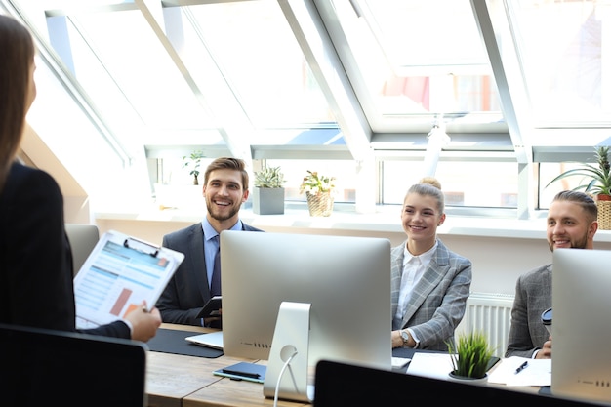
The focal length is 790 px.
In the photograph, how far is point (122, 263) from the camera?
6.34 ft

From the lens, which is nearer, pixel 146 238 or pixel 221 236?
pixel 221 236

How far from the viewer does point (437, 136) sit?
4.46m

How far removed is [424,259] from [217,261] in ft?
2.90

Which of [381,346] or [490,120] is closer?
[381,346]

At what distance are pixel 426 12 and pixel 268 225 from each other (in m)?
1.53

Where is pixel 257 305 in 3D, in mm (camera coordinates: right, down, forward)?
(-146, 309, 2379)

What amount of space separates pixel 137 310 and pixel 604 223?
288cm

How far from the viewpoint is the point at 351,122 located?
4.60 metres

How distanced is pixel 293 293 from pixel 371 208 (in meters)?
2.56

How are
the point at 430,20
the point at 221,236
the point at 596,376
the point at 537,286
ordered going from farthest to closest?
the point at 430,20, the point at 537,286, the point at 221,236, the point at 596,376

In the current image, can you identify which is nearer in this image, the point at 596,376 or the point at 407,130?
the point at 596,376

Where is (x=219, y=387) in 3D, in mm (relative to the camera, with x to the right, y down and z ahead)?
(-248, 531, 2266)

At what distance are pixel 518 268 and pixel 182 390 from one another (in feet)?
8.17

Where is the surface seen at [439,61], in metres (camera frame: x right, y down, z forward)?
(0.76, -0.80, 4.45)

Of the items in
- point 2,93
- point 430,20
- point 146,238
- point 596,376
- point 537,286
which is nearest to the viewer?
point 2,93

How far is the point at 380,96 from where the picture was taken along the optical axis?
15.5 ft

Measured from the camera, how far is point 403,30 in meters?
4.40

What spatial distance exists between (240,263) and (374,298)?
441 millimetres

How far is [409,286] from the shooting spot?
10.7 ft

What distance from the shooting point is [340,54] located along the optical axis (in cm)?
446

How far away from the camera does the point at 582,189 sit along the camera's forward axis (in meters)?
4.48

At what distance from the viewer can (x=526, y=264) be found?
4195 millimetres
